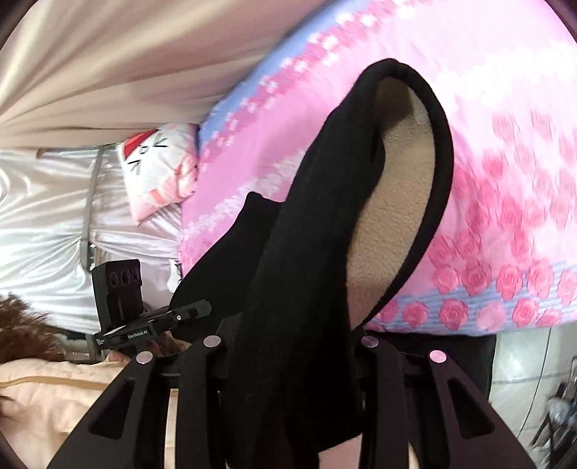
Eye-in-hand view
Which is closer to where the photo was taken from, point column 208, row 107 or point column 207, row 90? Point column 207, row 90
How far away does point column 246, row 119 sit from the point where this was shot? 57.9 cm
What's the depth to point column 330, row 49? 35.8 cm
